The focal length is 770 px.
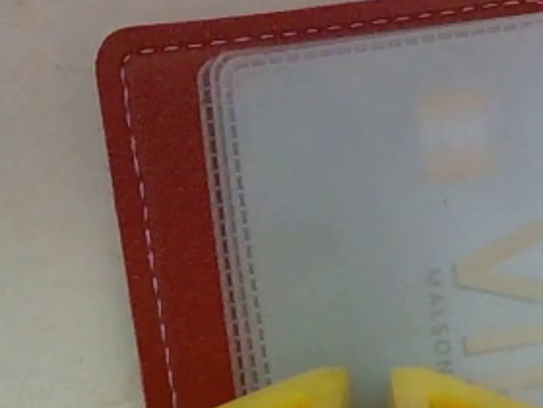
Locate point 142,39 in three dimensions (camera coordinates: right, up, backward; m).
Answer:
(-0.017, 0.022, -0.104)

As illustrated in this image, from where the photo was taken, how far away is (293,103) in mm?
104

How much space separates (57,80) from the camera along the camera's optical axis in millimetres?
104

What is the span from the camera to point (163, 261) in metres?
0.105

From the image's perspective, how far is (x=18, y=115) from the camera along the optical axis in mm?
105

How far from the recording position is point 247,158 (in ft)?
0.341

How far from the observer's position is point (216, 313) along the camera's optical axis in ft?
0.345

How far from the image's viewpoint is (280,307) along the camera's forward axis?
10.5cm

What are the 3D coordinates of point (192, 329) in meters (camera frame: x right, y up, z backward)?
(-0.010, -0.016, -0.105)

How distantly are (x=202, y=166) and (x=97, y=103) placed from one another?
16mm

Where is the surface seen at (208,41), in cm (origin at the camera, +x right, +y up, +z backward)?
(-0.8, 2.2, -10.3)

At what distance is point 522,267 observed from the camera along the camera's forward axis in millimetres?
104

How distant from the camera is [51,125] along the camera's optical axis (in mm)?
105

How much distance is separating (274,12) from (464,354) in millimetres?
54

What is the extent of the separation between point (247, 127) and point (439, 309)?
3.6 centimetres

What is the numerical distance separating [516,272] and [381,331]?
0.020 meters

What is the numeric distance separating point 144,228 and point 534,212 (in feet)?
0.175
